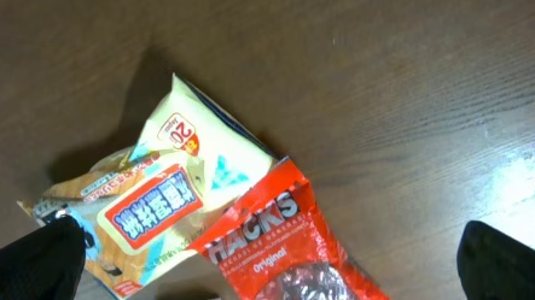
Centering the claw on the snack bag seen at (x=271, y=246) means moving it 0.0 centimeters to the right and 16.8 centimeters down.
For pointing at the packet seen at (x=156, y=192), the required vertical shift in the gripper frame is down.
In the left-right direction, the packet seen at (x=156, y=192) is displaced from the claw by 9.3 centimeters to the left.
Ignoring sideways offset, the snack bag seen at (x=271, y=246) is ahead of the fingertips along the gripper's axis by 16.3 centimeters.
